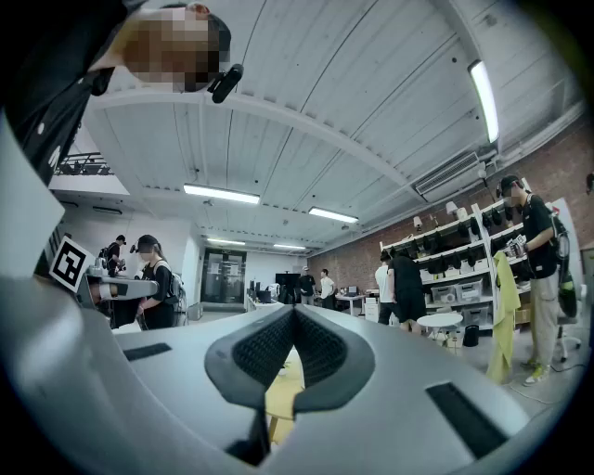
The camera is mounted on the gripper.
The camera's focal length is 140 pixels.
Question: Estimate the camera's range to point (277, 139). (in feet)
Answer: 5.4 ft

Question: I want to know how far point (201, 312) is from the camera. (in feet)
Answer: 12.4 ft

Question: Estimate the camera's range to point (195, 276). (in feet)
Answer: 13.5 ft

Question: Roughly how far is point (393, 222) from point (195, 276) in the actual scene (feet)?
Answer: 20.6 ft

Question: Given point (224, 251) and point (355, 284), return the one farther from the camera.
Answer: Point (224, 251)

